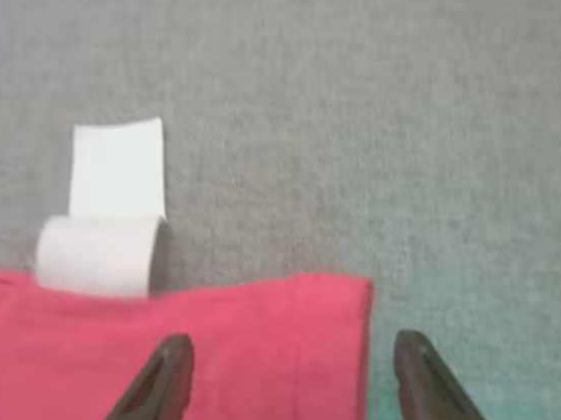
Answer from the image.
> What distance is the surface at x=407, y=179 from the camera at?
14.4 cm from the camera.
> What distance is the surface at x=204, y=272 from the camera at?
12.8 cm from the camera.
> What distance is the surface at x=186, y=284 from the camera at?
12.6 cm from the camera.
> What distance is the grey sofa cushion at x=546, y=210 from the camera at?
13.9 cm from the camera.
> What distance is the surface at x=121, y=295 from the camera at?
11.8 cm from the camera.
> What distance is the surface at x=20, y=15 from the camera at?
18.1 cm from the camera.
